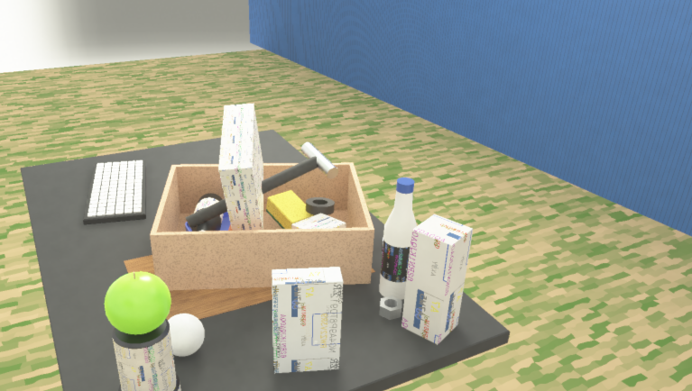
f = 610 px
between the ball seen at (186,334) and the sponge seen at (287,209) which is further from camera Answer: sponge
What is the distance between the camera and the box seen at (242,168), in cm? Answer: 105.4
Tell me the distance between the camera and pixel (576,304). I need it in cm. Answer: 241.6
